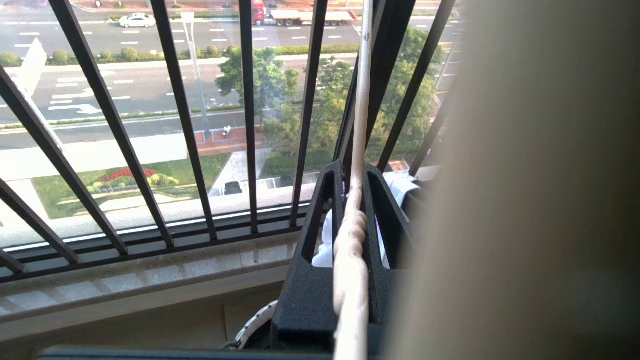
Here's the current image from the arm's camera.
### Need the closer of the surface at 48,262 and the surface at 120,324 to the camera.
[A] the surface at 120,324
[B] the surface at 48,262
[B]

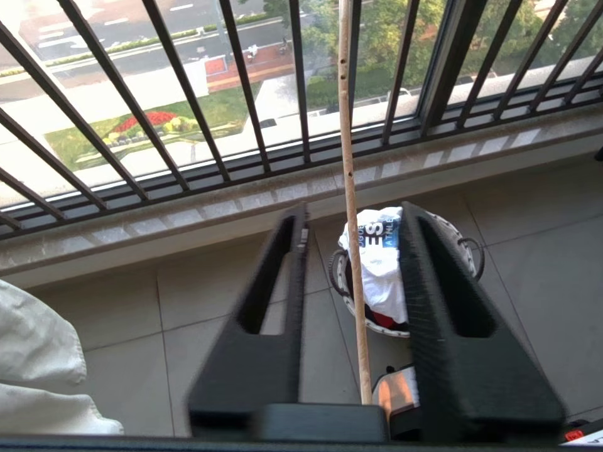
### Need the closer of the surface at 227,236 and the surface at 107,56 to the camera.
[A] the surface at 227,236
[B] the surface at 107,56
[B]

